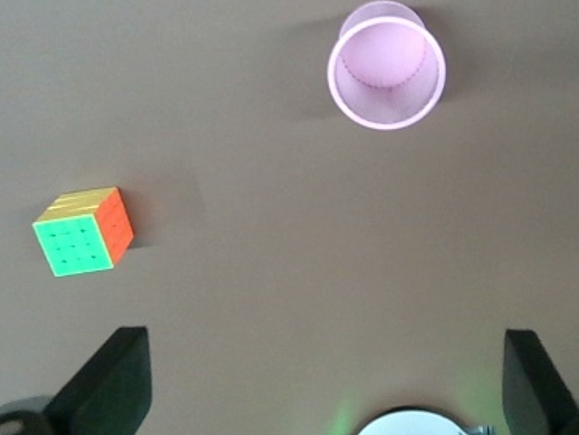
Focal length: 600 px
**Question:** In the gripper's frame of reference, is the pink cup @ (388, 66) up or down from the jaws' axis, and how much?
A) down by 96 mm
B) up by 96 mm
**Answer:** B)

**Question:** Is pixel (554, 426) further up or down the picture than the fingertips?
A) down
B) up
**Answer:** A)

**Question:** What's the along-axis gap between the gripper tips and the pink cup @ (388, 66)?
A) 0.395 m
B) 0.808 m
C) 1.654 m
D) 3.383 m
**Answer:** A)

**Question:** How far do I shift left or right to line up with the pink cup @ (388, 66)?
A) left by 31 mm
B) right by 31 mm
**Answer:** B)

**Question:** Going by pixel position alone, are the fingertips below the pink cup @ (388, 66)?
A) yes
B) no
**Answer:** A)

